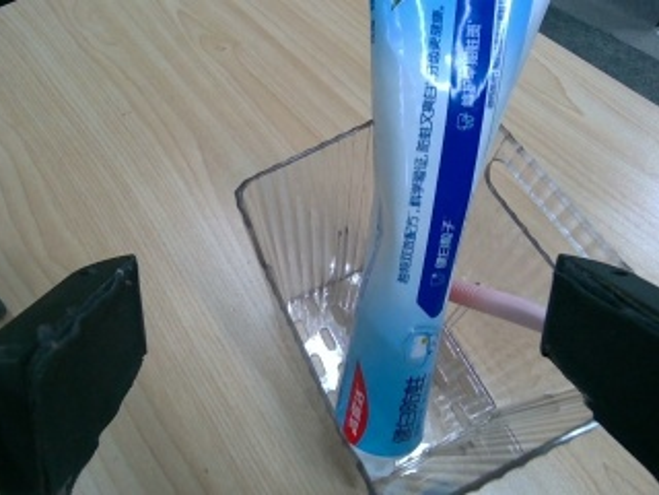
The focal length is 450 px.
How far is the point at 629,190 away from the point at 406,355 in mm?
217

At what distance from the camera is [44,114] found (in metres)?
0.306

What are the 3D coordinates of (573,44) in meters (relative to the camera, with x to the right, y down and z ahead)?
(0.662, -0.552, 1.249)

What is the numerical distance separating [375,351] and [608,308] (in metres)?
0.091

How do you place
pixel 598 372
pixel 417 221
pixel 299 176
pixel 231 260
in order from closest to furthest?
pixel 598 372
pixel 417 221
pixel 299 176
pixel 231 260

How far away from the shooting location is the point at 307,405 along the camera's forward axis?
8.58 inches

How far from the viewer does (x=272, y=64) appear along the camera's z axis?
332mm

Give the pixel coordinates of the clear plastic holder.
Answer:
(301, 219)

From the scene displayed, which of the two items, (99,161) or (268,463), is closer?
(268,463)

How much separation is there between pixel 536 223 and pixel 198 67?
0.883 ft

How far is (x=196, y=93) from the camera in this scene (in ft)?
1.037

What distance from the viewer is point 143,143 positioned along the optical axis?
0.294 m

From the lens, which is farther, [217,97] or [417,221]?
[217,97]

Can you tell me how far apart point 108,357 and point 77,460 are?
1.6 cm

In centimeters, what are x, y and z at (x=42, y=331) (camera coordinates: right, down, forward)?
(-4.0, 1.2, 5.9)

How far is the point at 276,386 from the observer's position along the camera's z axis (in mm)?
221

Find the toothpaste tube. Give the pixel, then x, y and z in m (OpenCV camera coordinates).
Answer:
(429, 207), at (0.030, -0.012, 0.137)

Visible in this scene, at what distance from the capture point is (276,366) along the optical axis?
0.743 feet

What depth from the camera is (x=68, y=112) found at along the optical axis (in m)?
0.307
